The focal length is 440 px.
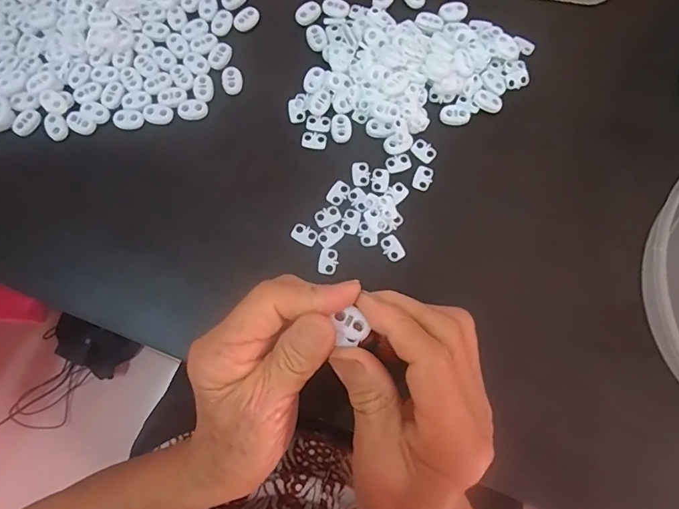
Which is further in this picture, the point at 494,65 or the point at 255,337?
the point at 494,65

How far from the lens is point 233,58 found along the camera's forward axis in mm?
352

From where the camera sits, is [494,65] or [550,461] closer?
[550,461]

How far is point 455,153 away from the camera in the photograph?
34.6 centimetres

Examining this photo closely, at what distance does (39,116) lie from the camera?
0.333m

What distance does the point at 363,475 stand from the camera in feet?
0.679

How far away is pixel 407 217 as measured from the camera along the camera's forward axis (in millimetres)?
330

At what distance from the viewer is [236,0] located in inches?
14.26

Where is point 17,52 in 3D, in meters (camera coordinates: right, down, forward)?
(-0.256, -0.161, 0.339)

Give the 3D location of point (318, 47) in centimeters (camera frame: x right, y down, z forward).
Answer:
(-1.7, -16.6, 35.5)

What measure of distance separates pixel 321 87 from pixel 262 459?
0.265 m

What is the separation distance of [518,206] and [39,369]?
1.098 m

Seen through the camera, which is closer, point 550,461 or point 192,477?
point 192,477

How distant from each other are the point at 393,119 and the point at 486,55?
92 mm

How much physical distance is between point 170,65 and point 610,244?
0.360 m

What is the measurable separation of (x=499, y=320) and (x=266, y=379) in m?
0.185

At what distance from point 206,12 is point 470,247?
0.922ft

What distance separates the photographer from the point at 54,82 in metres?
0.332

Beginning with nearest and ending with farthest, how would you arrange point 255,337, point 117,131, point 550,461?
point 255,337
point 550,461
point 117,131

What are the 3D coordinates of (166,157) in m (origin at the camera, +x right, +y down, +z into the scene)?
(-0.133, -0.074, 0.335)

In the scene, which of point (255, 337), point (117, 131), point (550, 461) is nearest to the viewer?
point (255, 337)

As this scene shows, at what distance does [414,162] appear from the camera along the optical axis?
1.113 feet

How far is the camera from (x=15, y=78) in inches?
13.06
